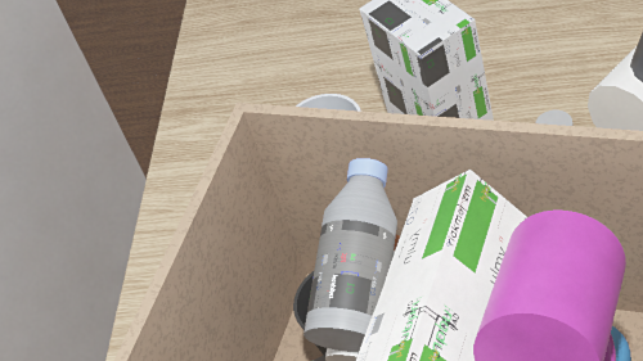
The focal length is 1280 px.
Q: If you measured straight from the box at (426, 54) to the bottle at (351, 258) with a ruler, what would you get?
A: 0.28 m
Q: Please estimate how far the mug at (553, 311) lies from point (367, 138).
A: 0.27 m
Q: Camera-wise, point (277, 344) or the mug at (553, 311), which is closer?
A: the mug at (553, 311)
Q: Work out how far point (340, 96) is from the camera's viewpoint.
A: 1.23 m
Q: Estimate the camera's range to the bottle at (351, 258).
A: 0.92 m
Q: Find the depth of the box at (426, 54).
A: 1.13 m
